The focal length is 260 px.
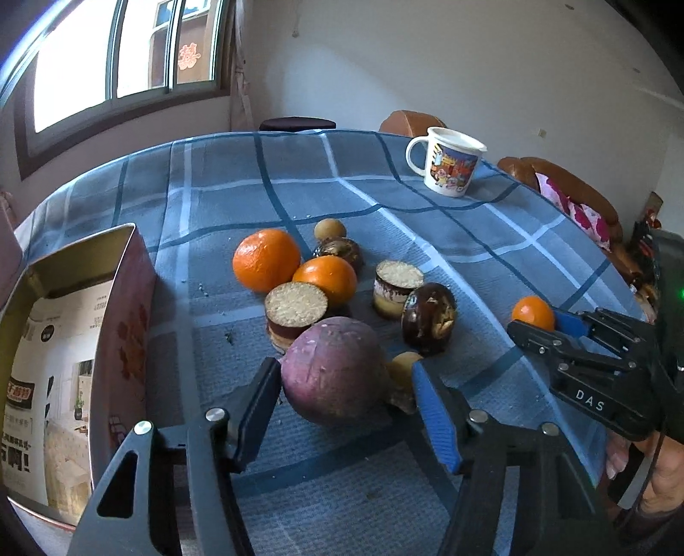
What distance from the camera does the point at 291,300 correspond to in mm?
137

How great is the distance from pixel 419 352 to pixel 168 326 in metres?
0.160

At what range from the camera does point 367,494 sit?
94 mm

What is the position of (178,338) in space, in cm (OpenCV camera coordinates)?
(-10.2, 2.7, 13.7)

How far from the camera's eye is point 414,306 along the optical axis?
0.142m

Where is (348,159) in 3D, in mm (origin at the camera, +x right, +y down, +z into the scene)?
(7, -204, 361)

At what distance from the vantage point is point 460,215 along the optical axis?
323 millimetres

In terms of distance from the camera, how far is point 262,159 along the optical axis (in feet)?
1.034

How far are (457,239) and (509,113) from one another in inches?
103.07

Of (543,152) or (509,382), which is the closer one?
(509,382)

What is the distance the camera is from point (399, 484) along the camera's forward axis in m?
0.099

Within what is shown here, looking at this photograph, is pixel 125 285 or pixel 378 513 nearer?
pixel 378 513

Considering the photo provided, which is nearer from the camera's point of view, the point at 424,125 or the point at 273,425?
the point at 273,425

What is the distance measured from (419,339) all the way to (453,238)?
6.86 inches

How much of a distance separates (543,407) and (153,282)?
0.297 metres

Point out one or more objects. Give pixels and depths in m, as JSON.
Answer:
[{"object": "purple round fruit", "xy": [336, 374], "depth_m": 0.092}, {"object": "tin box", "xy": [124, 265], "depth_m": 0.118}]

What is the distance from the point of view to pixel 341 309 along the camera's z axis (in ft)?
0.570

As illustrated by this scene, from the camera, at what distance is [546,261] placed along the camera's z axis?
0.269 m
